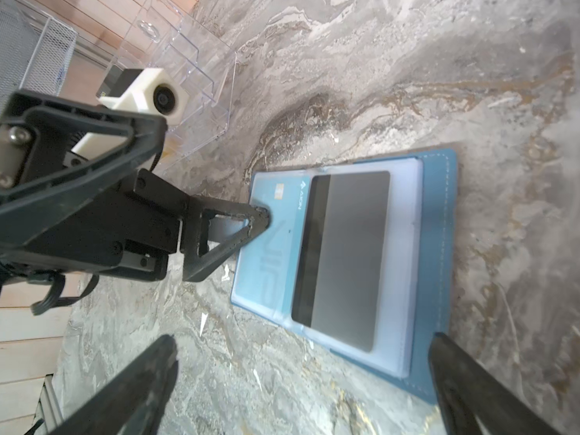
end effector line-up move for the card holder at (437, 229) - right 6.4 centimetres / up 2.2 centimetres
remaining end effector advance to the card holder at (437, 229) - 3.8 centimetres
